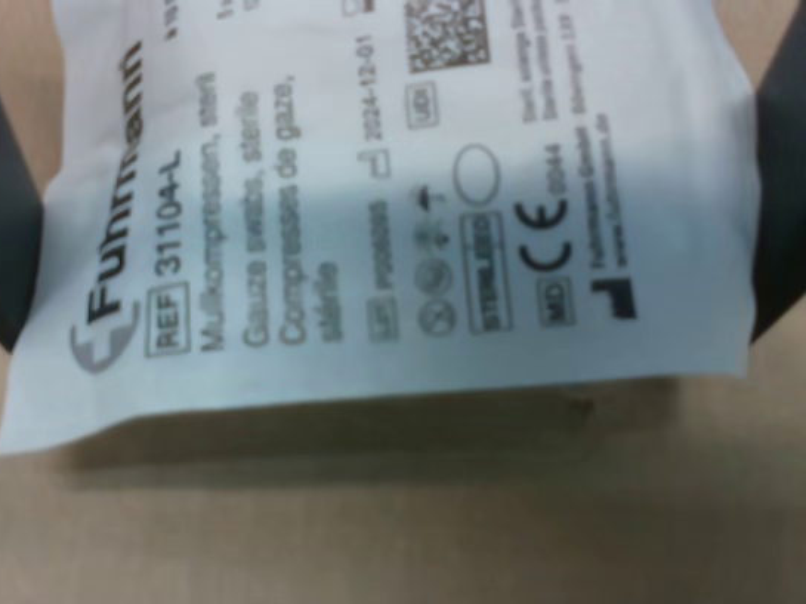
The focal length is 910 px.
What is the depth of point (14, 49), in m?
0.143
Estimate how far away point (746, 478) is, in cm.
11.5
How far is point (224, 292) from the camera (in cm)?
9.5
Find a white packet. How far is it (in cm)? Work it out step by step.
Pixel: (367, 199)
Endpoints: (46, 226), (754, 226)
Size in pixels = 754 - 46 = 708 px
True size: about 8.0 cm
Distance = focal length * true size / size in pixels = 910 * 8.0 / 708 = 10.3 cm
